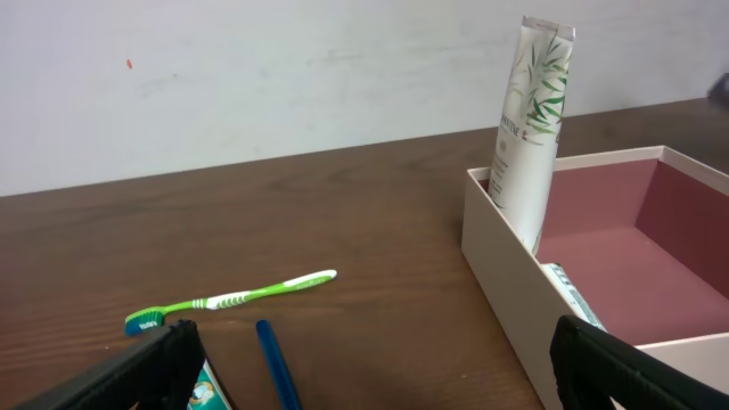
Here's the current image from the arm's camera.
> Which way should I slide the picture under the crop box to centre the white plastic tube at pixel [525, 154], right or left?
left
> Which side edge of the image, left or right, would the white plastic tube reach if pushed sideways along the longest route out?
left
